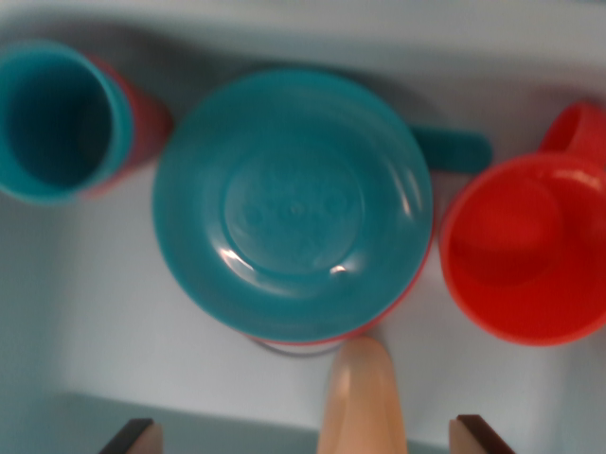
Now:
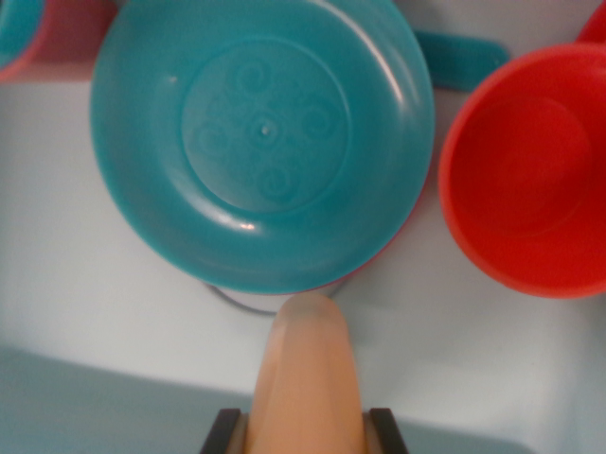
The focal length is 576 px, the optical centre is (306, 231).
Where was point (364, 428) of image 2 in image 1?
on the gripper
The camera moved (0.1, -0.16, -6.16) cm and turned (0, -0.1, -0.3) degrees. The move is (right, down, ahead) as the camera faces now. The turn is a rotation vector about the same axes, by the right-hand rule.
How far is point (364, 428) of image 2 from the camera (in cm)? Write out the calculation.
Same point in image 1: it moves with the camera, so can't triangulate
Depth by eye ≈ 14.0 cm
